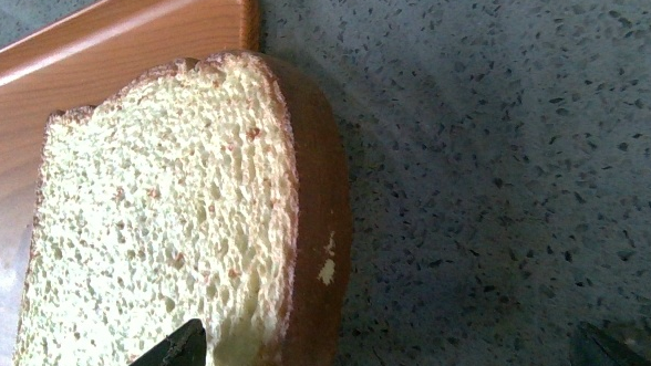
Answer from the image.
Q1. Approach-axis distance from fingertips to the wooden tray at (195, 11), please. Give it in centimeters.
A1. 12.4 cm.

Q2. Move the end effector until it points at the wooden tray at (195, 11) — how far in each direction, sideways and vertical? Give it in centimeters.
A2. That's 7.2 cm to the left and 5.9 cm up.

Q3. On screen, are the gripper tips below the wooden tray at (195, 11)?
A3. Yes.

